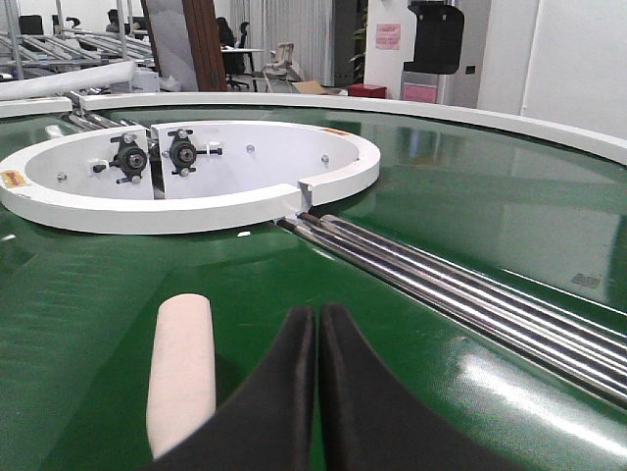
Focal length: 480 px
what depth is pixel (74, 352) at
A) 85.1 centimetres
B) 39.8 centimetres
B) 39.8 centimetres
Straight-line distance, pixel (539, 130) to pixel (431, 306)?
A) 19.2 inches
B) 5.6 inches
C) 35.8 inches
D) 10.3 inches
C) 35.8 inches
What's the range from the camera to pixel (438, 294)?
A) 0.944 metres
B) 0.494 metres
B) 0.494 metres
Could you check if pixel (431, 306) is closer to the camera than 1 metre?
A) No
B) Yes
B) Yes
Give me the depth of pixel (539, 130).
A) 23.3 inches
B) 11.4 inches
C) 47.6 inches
C) 47.6 inches
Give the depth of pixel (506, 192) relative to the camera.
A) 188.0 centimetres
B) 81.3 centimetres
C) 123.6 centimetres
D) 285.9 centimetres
B) 81.3 centimetres
